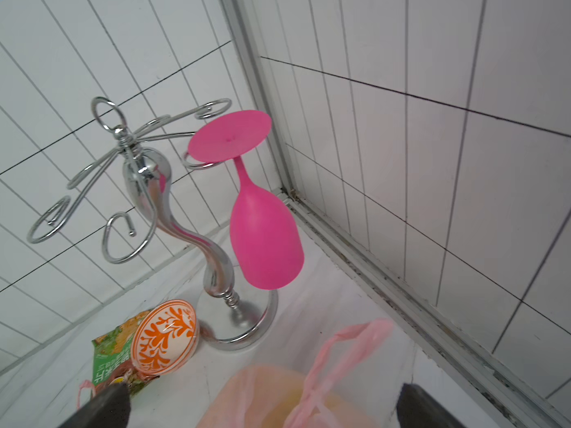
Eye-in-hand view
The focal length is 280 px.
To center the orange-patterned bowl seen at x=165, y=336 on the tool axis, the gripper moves 17 cm to the left and 26 cm down.
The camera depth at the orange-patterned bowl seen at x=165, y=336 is 47 cm.
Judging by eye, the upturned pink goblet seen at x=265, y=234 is 29 cm from the camera.
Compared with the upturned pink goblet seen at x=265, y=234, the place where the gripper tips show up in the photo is lower.
